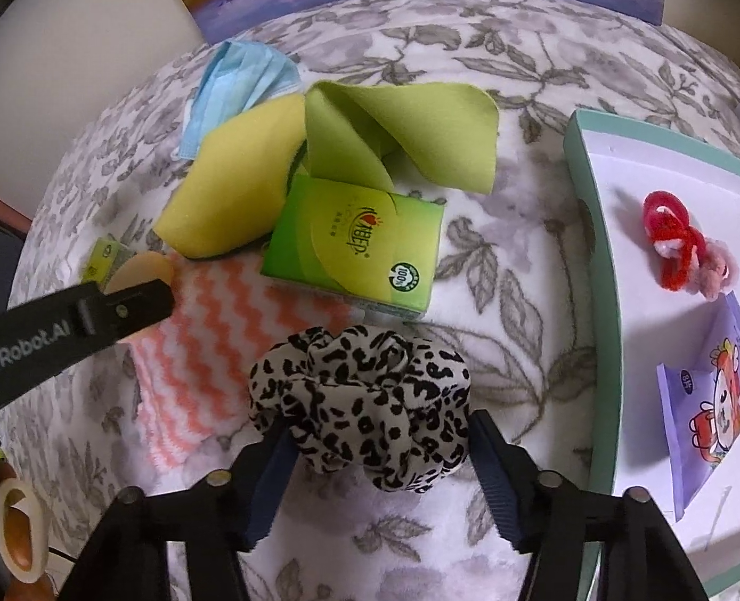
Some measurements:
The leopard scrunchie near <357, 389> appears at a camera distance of ninety-five millimetres.
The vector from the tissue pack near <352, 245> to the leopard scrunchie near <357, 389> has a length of fifty-one millimetres.
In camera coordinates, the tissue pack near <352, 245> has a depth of one hundred seventeen millimetres.
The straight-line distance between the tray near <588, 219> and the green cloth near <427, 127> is eighty-one millimetres.
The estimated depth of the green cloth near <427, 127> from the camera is ninety millimetres.
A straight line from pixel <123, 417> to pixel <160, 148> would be two hundred twenty-one millimetres long.
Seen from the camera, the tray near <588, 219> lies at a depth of one hundred fourteen millimetres.
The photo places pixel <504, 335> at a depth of one hundred twenty-four millimetres.
